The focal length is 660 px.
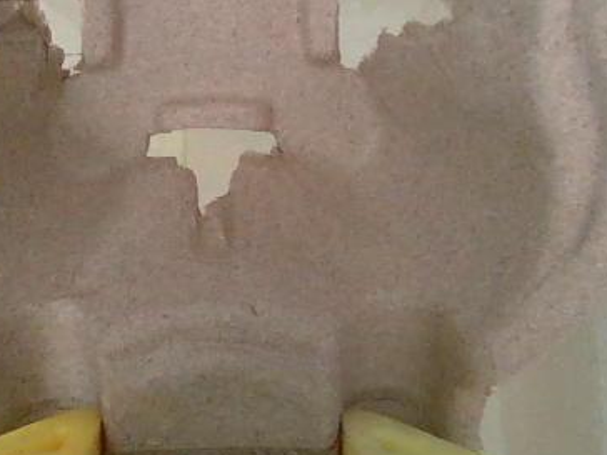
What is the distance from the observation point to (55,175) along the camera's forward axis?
9.5cm

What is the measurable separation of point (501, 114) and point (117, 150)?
0.055 m

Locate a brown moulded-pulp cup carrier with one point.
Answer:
(217,60)

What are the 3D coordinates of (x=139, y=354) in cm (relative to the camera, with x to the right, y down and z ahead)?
(-2.1, 1.6, 8.3)

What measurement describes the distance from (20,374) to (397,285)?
0.054 metres

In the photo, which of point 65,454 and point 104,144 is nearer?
point 65,454

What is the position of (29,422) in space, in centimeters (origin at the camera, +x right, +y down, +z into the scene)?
(-3.9, 2.8, 8.9)

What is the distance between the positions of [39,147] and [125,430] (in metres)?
0.043

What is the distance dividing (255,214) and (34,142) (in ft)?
0.115

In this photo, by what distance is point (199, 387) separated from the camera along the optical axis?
8.4 cm

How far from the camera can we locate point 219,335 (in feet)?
0.276

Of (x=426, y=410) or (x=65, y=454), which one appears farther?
(x=426, y=410)

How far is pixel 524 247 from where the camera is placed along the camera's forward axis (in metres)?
0.086

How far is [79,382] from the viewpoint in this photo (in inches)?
3.49

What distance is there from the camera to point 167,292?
87 mm

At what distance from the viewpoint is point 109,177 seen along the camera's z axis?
98mm

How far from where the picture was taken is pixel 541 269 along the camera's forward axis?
85 mm
